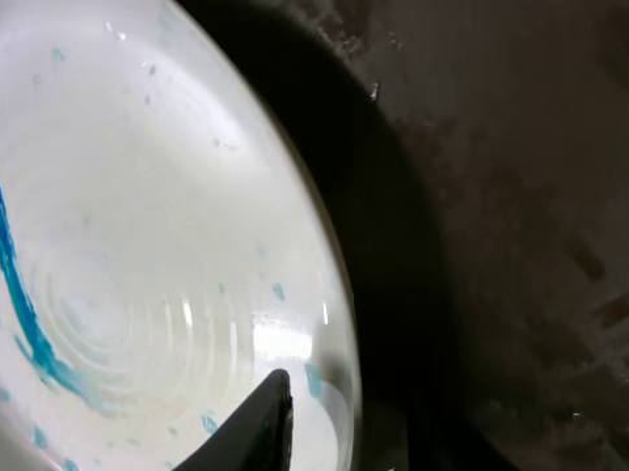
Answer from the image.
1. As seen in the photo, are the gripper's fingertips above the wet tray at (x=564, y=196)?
No.
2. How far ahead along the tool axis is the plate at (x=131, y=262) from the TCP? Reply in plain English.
Roughly 3.0 centimeters ahead of the tips.
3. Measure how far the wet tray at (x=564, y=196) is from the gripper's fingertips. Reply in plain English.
6.0 centimeters.
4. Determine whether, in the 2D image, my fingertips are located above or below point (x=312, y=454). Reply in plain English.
The fingertips appear above point (x=312, y=454) in the 2D image.
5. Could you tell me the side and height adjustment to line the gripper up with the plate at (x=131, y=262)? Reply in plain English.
Approximately 6.0 centimeters to the left and 1.6 centimeters up.
